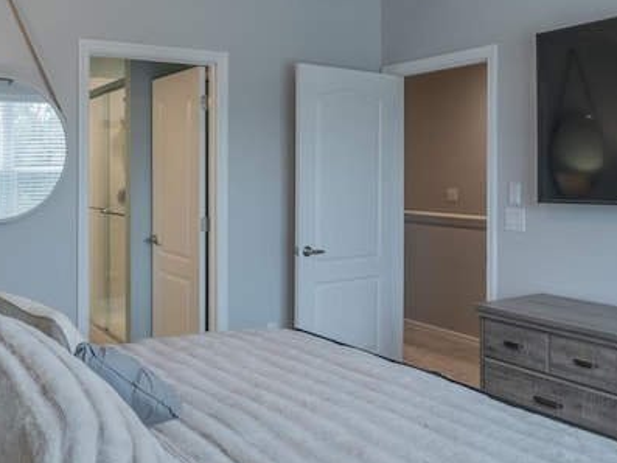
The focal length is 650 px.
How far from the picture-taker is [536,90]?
3.48 meters

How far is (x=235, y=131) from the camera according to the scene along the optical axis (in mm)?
3890

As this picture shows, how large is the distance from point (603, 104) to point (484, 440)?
2177 millimetres

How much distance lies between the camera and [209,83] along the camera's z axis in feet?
12.7

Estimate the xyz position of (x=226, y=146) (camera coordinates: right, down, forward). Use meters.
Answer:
(-0.50, -0.51, 3.85)

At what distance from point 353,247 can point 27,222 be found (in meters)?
1.98

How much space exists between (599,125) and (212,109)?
2075 mm

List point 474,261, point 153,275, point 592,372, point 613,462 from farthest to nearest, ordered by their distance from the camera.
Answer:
point 474,261 → point 153,275 → point 592,372 → point 613,462

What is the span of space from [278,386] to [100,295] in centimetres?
403

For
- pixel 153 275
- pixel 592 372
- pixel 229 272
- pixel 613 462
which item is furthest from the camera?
pixel 153 275

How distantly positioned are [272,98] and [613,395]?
8.00 ft

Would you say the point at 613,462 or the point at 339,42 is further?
the point at 339,42

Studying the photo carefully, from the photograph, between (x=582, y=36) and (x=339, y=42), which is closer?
(x=582, y=36)

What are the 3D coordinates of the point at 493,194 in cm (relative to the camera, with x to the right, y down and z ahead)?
(104, -21, 380)

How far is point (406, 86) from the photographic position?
19.6 feet

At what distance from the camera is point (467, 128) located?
555 centimetres

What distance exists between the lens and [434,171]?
5.85 m

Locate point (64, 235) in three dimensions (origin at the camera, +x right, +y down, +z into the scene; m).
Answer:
(-1.29, 0.02, 3.35)

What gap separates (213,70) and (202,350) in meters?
2.08

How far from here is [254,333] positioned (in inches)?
101

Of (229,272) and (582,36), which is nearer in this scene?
(582,36)

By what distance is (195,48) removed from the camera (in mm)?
3699

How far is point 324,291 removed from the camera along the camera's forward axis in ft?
13.3
